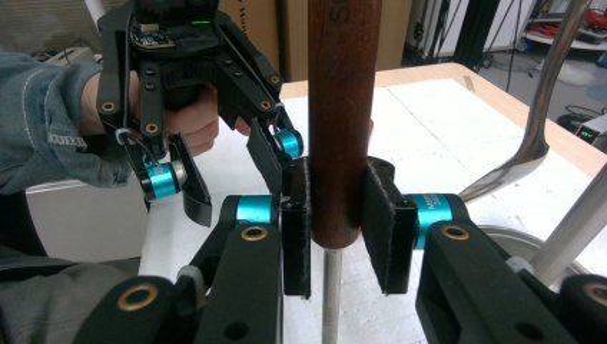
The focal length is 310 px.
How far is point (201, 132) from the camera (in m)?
0.230
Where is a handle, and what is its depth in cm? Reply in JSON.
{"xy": [342, 113], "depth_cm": 8.4}
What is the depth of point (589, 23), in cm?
217.6
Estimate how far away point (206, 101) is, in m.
0.221
